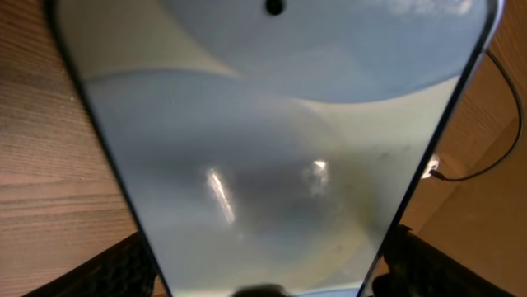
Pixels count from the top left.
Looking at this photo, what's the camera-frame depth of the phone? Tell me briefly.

Estimated at 6.1 centimeters.

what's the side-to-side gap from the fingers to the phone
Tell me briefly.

For the phone: 0.2 centimeters right.

